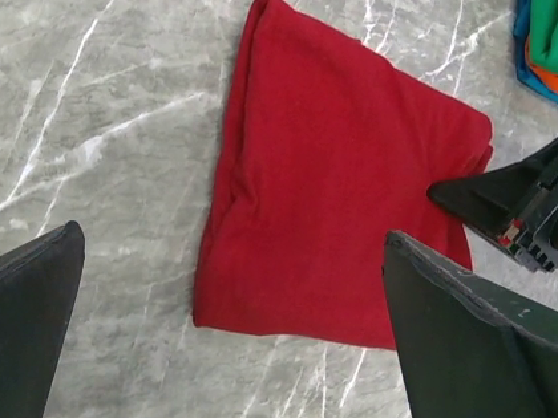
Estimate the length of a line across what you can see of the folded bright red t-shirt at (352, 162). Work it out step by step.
Actual span ~ 21.5 cm
Endpoints: (321, 339), (372, 50)
Span in the image = sqrt((372 - 321)**2 + (339 - 50)**2) = 293 px
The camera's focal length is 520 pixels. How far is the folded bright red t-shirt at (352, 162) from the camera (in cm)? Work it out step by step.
Distance from the camera = focal length * actual span / span in the image = 520 * 21.5 / 293 = 38.2 cm
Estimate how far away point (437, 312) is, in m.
0.105
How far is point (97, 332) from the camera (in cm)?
29.1
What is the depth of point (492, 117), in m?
0.507
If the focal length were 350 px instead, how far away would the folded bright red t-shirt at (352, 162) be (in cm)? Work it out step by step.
Distance from the camera = focal length * actual span / span in the image = 350 * 21.5 / 293 = 25.7 cm
